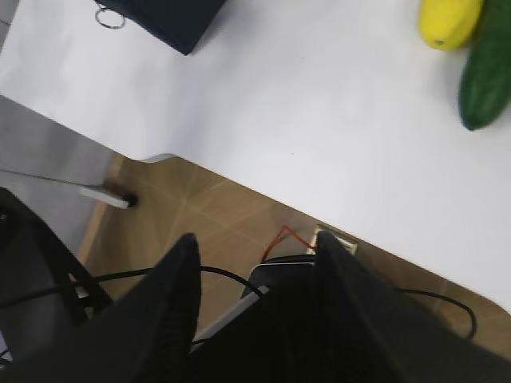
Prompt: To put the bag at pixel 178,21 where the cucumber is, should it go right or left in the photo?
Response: Right

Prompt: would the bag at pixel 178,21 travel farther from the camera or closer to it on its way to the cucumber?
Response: Closer

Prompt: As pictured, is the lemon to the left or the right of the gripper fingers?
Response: Right

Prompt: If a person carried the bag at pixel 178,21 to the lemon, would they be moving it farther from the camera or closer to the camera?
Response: Closer

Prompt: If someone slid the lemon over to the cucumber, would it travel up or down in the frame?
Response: Down

